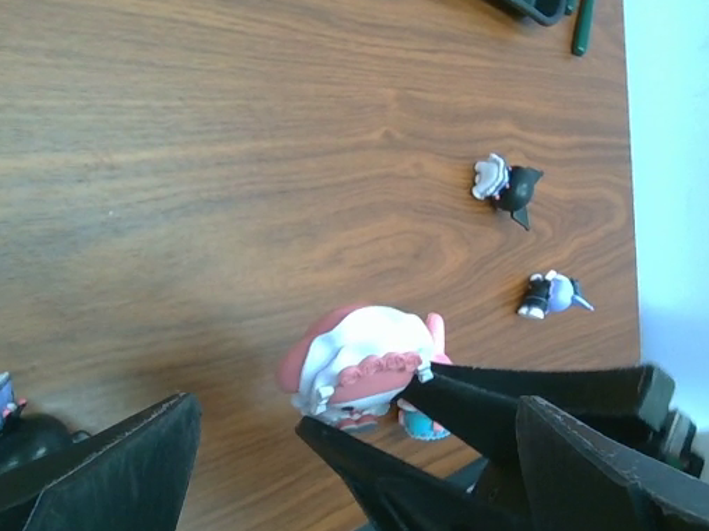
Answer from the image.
How far in front of the end effector tip, along its axis, is the pink bunny-eared toy at pixel (357, 357)? Answer in millimetres.
The pink bunny-eared toy at pixel (357, 357) is 29 mm ahead.
Does the extended centerline of the gripper come within 30 mm of the pink bunny-eared toy at pixel (357, 357)?
yes
